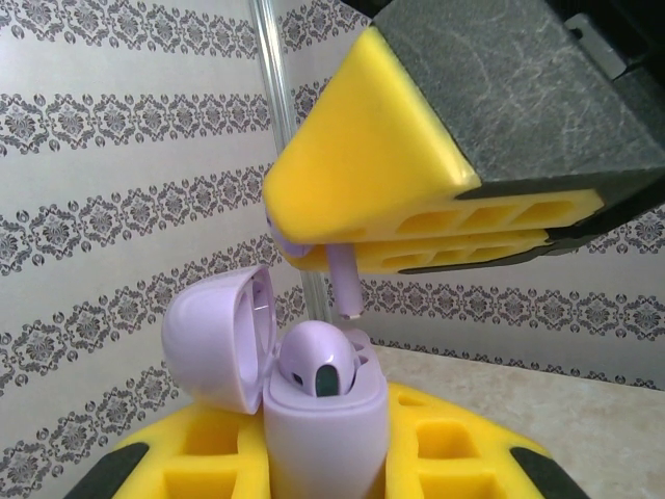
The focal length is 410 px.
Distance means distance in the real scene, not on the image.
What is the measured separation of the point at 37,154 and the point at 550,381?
761mm

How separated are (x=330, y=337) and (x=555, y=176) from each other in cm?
4.4

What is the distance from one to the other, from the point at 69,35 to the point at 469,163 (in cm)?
65.1

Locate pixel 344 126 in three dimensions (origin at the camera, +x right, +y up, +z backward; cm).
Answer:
(0.3, 2.2, -7.2)

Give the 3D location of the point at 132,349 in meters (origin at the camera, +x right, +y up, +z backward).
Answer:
(-0.287, -0.144, -0.603)

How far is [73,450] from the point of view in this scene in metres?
0.536

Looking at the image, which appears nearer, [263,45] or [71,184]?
[71,184]

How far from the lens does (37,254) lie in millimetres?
506

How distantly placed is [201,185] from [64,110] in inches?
8.84

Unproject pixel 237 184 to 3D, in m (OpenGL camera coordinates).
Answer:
(-0.164, 0.128, -0.764)

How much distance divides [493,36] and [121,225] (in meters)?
0.614

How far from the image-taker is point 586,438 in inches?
18.90

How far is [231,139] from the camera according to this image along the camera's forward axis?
2.455ft

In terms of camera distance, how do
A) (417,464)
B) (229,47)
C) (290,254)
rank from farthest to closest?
(229,47), (290,254), (417,464)

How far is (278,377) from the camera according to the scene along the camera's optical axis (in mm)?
69

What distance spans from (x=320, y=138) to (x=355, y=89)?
1.1 centimetres

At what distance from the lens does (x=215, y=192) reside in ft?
2.375

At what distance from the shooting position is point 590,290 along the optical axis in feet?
2.004

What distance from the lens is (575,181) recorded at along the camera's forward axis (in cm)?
6.6

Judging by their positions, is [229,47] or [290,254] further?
[229,47]

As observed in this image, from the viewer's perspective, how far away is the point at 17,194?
0.488 metres

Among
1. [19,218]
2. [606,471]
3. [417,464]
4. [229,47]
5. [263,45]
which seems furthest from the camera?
[263,45]

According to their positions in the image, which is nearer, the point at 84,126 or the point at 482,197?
the point at 482,197
